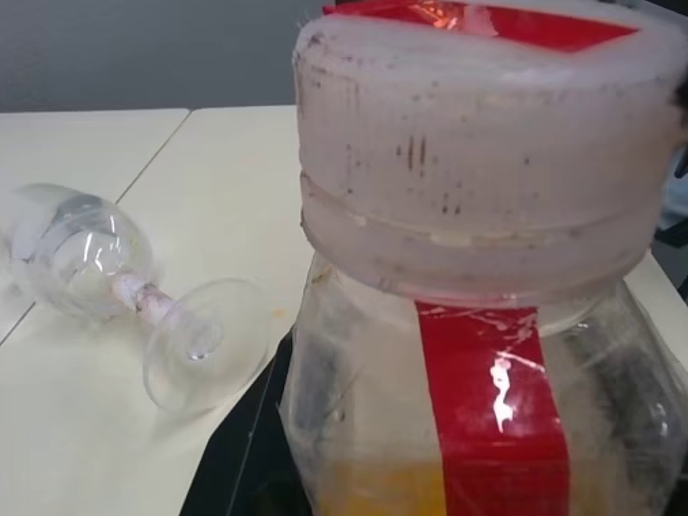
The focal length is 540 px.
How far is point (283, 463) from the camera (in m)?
0.061
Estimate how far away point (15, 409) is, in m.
0.268
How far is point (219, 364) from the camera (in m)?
0.282
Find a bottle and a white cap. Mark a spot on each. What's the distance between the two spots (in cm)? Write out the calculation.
Bottle: pixel (490, 180), depth ≈ 5.2 cm
White cap: pixel (442, 192), depth ≈ 5.3 cm
Gap across the image ≈ 0.5 cm
Depth gap = 5.3 − 5.2 = 0.1 cm
Distance = √(gap across the image² + depth gap²) = √(0.5² + 0.1²) = 0.5 cm
